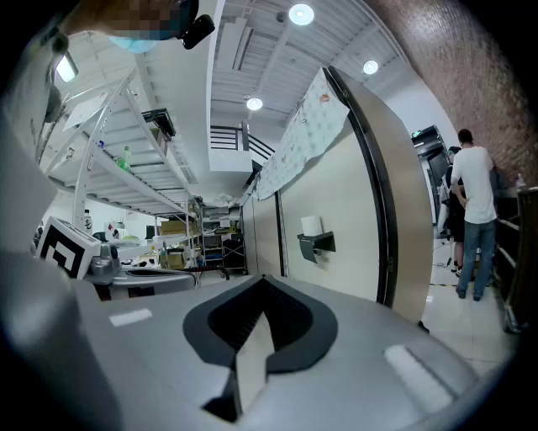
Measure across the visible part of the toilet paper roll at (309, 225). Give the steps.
True size ≈ 9.8 cm
Endpoints: (301, 227), (321, 224)
Size in the image = sqrt((321 - 301)^2 + (227 - 224)^2) = 20 px
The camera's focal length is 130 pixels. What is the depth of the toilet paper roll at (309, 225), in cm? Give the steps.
Distance from the camera = focal length * true size / size in the image = 130 * 9.8 / 20 = 63.7 cm
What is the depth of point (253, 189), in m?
1.871
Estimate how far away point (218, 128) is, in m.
3.041
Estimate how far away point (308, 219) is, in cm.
58.9
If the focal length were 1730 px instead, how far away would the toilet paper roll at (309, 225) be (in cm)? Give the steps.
Distance from the camera = focal length * true size / size in the image = 1730 * 9.8 / 20 = 847.7 cm
